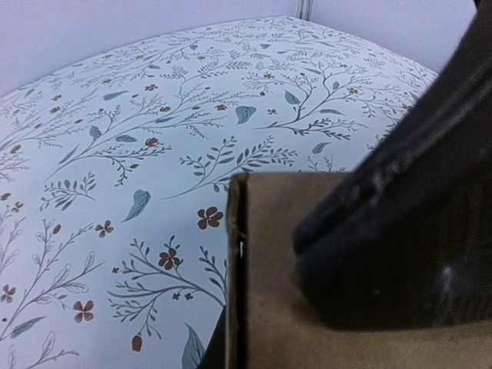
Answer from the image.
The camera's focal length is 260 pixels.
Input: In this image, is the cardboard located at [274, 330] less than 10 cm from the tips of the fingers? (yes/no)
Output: yes
